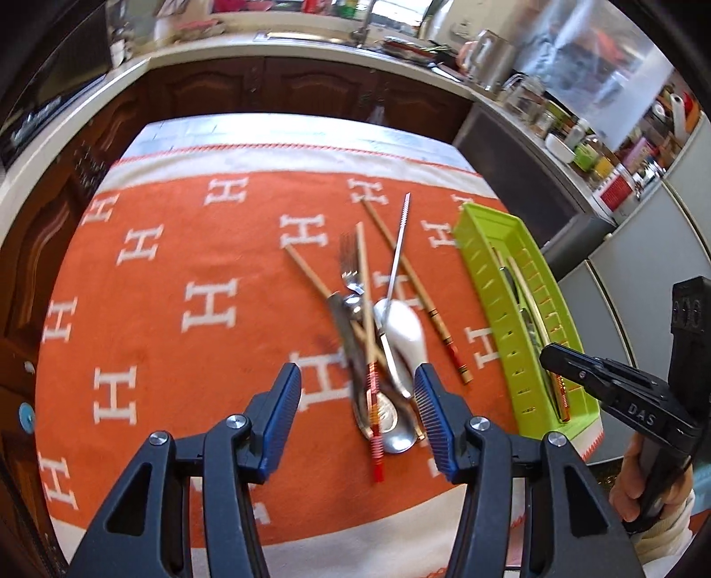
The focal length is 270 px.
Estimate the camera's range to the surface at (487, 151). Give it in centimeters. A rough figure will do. roughly 76 cm
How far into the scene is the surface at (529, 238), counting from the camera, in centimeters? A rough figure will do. roughly 33 cm
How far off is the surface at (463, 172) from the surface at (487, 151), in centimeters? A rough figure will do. roughly 47 cm
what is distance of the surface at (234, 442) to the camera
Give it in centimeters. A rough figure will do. roughly 7 cm
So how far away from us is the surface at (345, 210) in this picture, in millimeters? roughly 302 mm
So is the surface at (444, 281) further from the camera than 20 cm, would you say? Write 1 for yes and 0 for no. 1
